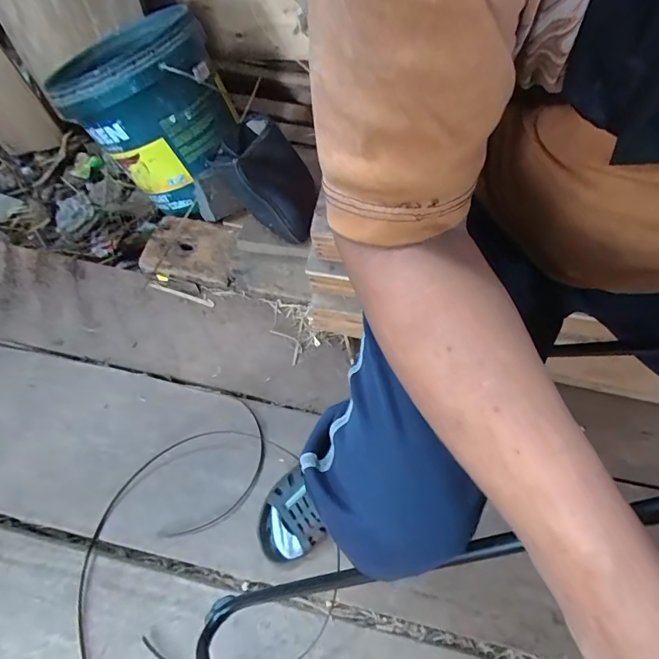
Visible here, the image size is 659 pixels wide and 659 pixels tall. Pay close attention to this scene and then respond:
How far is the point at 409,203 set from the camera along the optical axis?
192 millimetres

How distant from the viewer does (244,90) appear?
1.043 m

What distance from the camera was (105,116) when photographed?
0.775 meters

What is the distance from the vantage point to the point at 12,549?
0.691 metres

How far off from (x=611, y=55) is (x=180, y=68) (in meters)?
0.772

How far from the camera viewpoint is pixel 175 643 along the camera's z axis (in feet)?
2.059

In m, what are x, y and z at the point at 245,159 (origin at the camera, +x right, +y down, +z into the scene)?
(-0.144, -0.297, 0.761)

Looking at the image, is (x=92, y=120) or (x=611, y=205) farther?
(x=92, y=120)

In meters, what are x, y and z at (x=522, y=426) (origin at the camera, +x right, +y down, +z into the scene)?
(0.082, 0.041, 0.179)

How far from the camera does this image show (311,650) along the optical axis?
0.609 meters

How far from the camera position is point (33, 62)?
3.535ft

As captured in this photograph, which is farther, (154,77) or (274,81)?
(274,81)

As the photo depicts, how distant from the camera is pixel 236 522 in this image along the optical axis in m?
0.680

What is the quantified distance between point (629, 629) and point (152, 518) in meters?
0.678

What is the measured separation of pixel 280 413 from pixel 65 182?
2.941ft

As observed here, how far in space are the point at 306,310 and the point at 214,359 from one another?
7.56 inches

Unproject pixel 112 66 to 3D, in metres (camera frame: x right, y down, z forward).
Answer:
(-0.347, -0.426, 0.716)

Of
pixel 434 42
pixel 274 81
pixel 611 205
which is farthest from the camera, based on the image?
pixel 274 81

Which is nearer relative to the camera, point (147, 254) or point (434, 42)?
point (434, 42)

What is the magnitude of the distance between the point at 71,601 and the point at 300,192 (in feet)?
2.358

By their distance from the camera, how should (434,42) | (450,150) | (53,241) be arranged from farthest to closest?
1. (53,241)
2. (450,150)
3. (434,42)

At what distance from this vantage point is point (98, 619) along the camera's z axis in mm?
651

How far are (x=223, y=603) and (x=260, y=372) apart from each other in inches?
15.17
